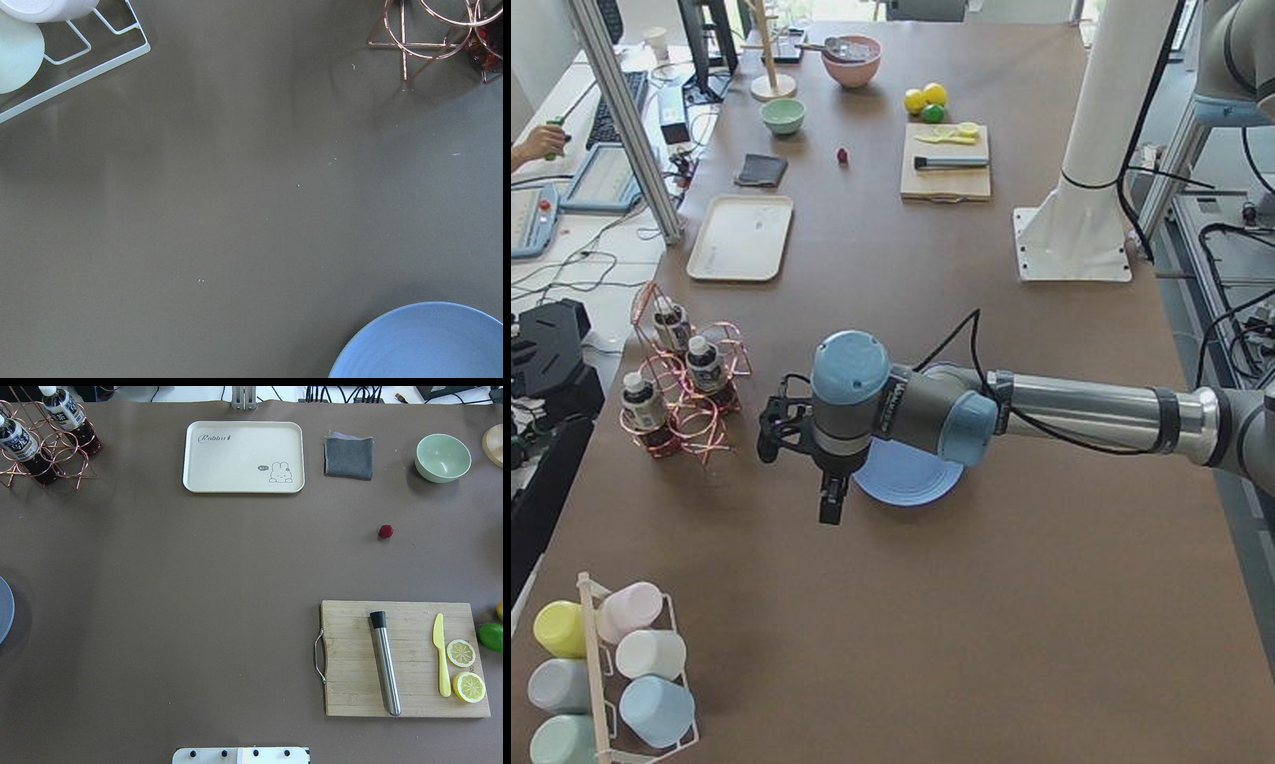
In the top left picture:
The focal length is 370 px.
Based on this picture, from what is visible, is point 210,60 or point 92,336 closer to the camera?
point 92,336

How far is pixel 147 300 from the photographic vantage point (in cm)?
36.9

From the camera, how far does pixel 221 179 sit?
0.387 meters

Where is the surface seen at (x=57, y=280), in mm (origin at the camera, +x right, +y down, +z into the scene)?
(-197, 90, 370)

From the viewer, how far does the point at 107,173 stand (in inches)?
15.19

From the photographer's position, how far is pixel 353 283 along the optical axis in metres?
0.374

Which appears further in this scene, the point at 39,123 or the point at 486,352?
the point at 39,123

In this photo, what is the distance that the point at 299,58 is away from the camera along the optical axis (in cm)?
40.7

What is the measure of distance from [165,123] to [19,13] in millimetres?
155

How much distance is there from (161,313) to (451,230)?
0.311 m

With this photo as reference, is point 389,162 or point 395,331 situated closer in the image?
point 395,331

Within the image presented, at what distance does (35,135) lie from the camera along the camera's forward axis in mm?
391

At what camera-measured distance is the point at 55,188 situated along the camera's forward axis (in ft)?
1.257

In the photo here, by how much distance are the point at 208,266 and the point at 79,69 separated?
0.839 ft

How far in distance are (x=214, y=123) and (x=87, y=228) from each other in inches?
6.78

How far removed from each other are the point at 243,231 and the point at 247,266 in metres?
0.035

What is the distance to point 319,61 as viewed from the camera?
407mm

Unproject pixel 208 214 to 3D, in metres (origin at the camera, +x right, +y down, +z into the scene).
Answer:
(-0.045, 0.024, 0.381)

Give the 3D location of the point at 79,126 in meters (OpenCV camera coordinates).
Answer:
(-0.185, -0.069, 0.393)

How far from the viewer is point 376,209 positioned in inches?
15.15

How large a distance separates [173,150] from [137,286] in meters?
0.144
